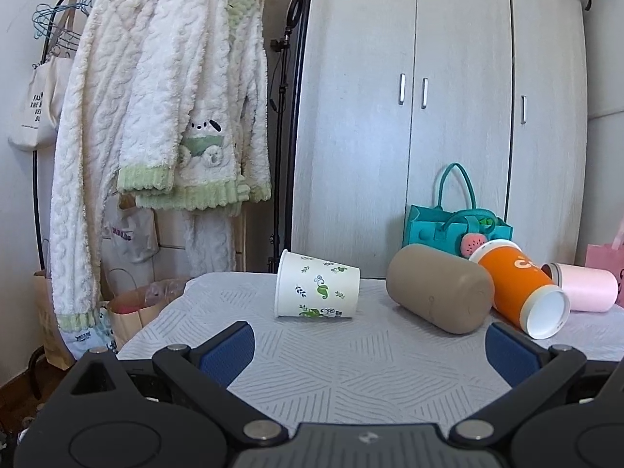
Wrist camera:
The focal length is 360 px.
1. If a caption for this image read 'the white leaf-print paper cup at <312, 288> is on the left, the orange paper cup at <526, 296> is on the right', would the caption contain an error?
no
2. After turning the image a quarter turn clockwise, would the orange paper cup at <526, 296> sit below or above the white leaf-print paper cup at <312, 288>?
below
